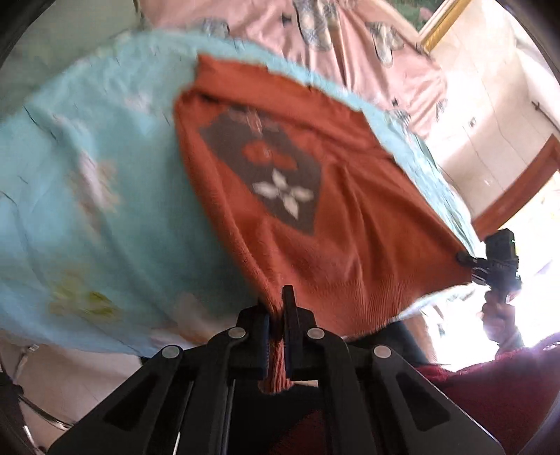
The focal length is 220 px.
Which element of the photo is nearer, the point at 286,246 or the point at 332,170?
the point at 286,246

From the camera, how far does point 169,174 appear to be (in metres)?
0.163

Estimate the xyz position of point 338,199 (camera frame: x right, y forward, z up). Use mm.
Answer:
(76, 249, 43)

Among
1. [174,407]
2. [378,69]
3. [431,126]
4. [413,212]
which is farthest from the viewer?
[431,126]

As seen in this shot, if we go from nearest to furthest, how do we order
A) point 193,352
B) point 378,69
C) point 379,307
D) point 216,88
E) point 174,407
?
point 174,407
point 193,352
point 379,307
point 216,88
point 378,69

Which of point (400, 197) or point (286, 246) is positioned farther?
point (400, 197)

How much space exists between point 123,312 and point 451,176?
2132mm

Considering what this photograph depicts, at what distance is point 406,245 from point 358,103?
0.635 meters

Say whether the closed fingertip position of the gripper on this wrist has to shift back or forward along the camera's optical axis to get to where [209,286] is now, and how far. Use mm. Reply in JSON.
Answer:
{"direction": "forward", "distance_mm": 20}

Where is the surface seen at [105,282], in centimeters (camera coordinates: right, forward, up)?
(-12.2, 11.7, -3.4)

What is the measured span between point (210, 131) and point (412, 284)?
30.4cm

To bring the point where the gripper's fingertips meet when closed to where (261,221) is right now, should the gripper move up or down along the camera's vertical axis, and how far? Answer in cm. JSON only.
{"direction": "up", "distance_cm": 4.6}

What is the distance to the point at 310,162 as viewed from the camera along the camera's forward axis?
0.906 ft

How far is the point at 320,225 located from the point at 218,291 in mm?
115

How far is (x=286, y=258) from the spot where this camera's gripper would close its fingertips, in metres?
0.047

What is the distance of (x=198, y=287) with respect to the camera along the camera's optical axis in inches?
5.84

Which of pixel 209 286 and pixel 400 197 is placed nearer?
pixel 209 286

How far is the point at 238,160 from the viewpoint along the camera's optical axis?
0.674ft

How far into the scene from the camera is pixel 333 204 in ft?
0.779

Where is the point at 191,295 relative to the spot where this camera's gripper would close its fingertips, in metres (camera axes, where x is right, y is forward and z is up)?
(-0.061, 0.015, -0.009)

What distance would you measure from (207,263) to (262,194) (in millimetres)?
82

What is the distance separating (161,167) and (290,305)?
154mm

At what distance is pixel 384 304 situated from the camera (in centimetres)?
20.9

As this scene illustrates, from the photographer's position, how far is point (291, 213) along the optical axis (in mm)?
200

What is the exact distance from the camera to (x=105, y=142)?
0.472ft

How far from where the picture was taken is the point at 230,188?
0.583 feet

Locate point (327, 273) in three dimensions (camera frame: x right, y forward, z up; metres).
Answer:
(0.046, 0.186, -0.033)
